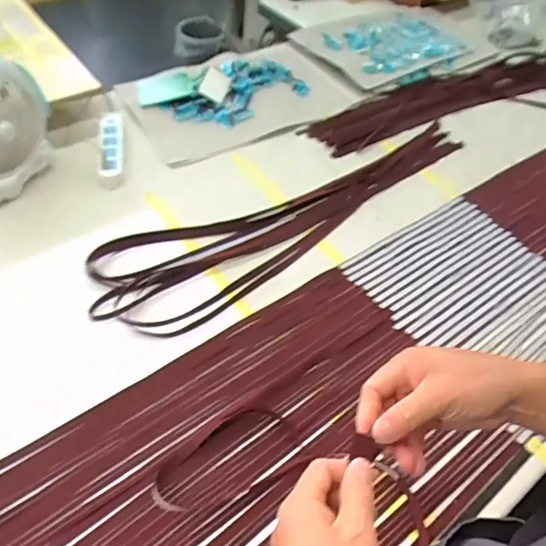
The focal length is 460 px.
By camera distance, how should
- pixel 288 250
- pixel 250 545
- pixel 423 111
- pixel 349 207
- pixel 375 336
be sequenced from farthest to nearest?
1. pixel 423 111
2. pixel 349 207
3. pixel 288 250
4. pixel 375 336
5. pixel 250 545

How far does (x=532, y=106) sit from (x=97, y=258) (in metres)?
1.430

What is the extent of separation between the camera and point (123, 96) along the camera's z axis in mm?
1173

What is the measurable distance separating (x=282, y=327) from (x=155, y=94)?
2.368ft

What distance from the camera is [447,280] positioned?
0.904 meters

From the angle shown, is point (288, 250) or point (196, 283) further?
point (288, 250)

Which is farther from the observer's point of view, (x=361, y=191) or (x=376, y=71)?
(x=376, y=71)

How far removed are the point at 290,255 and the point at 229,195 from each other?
0.739 feet

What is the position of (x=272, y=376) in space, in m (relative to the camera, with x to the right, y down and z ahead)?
(-0.001, 0.164, 0.735)

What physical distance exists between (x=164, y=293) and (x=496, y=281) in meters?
0.637

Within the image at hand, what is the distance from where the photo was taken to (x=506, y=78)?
1.550 meters

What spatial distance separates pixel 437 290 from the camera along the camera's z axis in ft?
2.909

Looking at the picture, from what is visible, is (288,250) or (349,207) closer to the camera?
(288,250)

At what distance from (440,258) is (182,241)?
519mm

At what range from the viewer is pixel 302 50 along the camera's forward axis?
1.418 meters

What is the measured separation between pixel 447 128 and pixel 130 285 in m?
1.005

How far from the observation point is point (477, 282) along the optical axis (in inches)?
35.75

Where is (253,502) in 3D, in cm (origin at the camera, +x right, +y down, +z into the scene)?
(-2.6, 30.2, 61.0)

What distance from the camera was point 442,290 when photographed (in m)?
0.888

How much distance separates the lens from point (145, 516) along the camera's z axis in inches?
23.45

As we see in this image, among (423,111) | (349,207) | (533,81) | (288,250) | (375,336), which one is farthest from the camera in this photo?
(533,81)

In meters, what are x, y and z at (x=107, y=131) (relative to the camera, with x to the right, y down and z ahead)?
(-0.373, -0.319, 1.048)

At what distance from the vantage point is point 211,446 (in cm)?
66.5
